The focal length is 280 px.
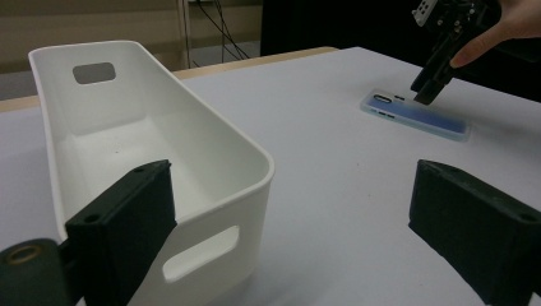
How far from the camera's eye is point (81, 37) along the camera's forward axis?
54.44 inches

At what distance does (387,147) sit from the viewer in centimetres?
35.4

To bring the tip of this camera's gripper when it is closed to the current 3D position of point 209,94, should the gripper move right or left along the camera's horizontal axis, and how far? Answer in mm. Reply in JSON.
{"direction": "left", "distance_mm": 115}

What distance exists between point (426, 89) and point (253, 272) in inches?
14.83

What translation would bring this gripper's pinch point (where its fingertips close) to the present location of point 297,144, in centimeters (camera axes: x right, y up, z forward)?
(2.5, 1.8, 24.1)

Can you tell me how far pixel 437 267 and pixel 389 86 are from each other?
38.5 centimetres

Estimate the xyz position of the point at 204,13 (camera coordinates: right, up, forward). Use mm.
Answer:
(-418, 889, 1752)

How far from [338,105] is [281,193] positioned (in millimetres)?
229

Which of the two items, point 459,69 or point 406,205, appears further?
point 459,69

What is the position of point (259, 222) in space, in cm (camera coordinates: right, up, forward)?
(-0.7, -4.3, 17.3)

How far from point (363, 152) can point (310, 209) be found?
12.2 centimetres

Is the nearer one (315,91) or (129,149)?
(129,149)

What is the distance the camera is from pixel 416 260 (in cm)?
22.2

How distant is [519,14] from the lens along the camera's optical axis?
1.023 ft

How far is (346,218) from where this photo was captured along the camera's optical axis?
0.256 metres

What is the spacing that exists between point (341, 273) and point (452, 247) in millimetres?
147

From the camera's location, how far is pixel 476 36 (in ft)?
1.155

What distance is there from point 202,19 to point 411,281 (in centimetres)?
189.8

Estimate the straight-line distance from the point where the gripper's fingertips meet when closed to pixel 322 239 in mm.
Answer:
144

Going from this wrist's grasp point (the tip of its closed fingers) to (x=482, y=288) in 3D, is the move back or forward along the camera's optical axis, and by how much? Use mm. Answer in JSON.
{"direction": "back", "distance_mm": 45}

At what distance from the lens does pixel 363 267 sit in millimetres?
215

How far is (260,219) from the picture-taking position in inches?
6.76

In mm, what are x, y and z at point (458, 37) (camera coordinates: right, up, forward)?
(253, 156, 370)

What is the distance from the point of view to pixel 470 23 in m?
0.351

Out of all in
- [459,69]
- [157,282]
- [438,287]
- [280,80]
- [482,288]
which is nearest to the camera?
[482,288]

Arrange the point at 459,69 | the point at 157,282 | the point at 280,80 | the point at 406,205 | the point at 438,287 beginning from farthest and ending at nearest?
the point at 280,80
the point at 459,69
the point at 406,205
the point at 438,287
the point at 157,282
